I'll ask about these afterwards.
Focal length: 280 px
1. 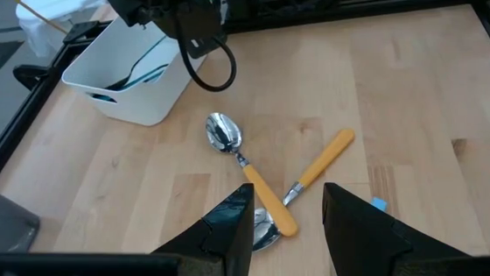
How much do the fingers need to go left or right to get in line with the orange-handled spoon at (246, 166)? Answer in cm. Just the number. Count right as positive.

-2.7

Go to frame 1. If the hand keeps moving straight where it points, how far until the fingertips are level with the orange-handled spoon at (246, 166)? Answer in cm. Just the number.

21.3

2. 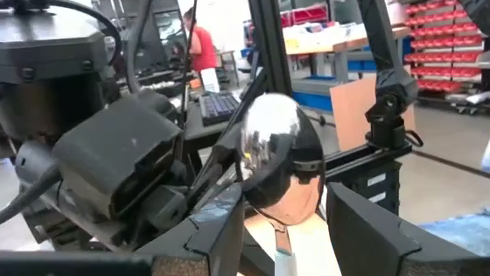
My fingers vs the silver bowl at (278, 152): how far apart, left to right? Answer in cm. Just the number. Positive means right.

-0.3

